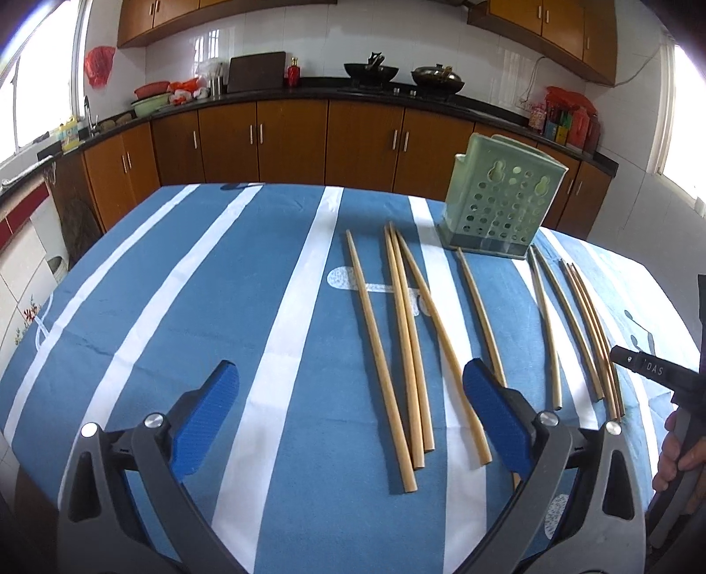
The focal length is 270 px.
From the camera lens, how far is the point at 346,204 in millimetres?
370

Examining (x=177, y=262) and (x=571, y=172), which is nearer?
(x=177, y=262)

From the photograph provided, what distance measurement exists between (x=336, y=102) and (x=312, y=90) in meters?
0.182

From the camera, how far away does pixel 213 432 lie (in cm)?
8.0

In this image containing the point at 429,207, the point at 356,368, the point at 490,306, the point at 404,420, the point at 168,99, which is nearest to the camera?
the point at 404,420

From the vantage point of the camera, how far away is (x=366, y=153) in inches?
50.11

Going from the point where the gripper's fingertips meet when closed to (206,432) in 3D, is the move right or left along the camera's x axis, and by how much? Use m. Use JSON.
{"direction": "left", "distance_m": 0.051}

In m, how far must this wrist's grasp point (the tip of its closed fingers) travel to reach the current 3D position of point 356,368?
0.056

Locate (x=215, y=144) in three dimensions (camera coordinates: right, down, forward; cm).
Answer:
(-77.3, -80.6, 122.7)

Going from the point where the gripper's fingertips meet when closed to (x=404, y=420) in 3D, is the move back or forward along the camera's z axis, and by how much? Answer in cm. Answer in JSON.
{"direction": "forward", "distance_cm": 2.5}

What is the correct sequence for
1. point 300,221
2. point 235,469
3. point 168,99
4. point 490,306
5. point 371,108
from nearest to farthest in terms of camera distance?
1. point 235,469
2. point 490,306
3. point 300,221
4. point 371,108
5. point 168,99

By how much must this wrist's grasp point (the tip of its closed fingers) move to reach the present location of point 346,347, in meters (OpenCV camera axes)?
(-0.005, 0.008, 0.065)

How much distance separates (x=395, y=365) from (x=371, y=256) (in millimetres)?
130

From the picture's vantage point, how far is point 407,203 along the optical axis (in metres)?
0.387

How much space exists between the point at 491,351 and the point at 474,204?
0.538 feet

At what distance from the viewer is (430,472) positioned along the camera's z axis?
0.130 meters

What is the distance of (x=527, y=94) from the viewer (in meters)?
1.283

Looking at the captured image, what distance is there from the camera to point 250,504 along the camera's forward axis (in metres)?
0.106

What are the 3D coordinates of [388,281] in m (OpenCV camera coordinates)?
(0.033, -0.007, 0.256)

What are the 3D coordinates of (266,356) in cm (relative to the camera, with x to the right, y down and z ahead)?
(-6.1, 4.9, 18.2)

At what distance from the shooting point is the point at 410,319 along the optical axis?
214 mm

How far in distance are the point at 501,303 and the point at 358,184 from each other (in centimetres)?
128.9

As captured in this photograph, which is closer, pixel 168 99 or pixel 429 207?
pixel 429 207

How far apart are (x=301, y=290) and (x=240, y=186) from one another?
0.272m

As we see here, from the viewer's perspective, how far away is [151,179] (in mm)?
1275

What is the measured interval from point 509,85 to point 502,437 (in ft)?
7.200
